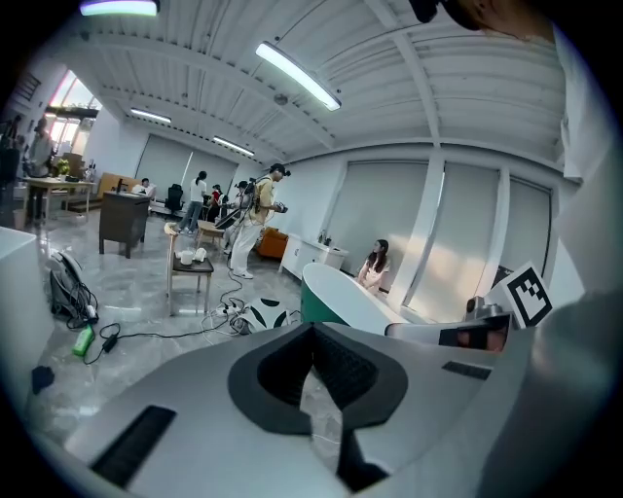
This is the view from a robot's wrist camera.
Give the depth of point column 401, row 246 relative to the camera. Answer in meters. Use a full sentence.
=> The z-distance from the camera to point column 401, row 246 is 1.950 m.
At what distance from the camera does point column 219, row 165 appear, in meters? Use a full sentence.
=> In this image, the depth of point column 219, row 165 is roughly 4.183 m.
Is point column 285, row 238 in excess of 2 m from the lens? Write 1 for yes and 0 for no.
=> 1
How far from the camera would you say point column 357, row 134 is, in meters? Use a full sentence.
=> Relative to the camera, point column 357, row 134 sits at a depth of 2.257 m.
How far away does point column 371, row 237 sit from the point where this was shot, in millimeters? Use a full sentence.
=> Point column 371, row 237 sits 2295 mm from the camera.
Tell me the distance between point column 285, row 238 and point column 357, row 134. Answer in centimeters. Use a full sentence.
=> Point column 357, row 134 lies at a distance from point column 285, row 238 of about 261.5 cm.
